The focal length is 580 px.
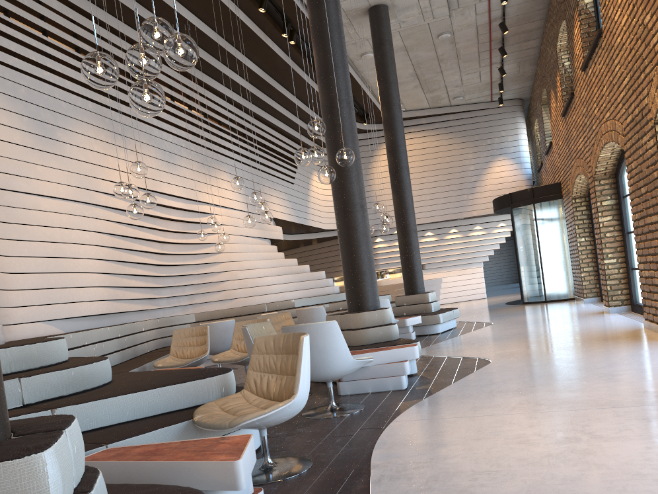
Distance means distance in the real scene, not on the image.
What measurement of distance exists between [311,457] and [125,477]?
1.29 metres

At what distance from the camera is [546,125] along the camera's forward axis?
16195 millimetres

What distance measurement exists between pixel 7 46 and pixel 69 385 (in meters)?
4.86

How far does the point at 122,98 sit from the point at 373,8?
499 cm

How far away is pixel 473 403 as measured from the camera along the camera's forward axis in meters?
4.32

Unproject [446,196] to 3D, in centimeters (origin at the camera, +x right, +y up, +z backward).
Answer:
(371, 157, -1876)

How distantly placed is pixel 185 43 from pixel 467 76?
568 inches

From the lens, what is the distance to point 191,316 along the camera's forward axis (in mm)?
10785

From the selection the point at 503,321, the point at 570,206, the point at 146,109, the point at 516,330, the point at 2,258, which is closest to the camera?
the point at 146,109

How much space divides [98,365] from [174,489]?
2028mm

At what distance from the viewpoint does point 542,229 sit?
14.1 meters

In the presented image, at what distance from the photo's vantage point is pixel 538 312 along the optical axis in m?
11.6

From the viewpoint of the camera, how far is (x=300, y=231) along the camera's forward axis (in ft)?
58.3

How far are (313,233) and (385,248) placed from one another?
2452 mm

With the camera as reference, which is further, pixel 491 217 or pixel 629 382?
pixel 491 217

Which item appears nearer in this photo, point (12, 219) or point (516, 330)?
point (12, 219)

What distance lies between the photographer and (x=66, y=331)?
268 inches

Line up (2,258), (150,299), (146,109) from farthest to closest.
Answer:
(150,299) > (2,258) > (146,109)

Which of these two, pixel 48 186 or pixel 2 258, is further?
pixel 48 186

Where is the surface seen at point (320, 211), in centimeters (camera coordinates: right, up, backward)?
(-25, 108, -1803)

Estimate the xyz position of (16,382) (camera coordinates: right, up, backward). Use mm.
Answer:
(-1818, -783, -3293)

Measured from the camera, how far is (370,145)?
18968 millimetres

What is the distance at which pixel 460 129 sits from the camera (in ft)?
61.8
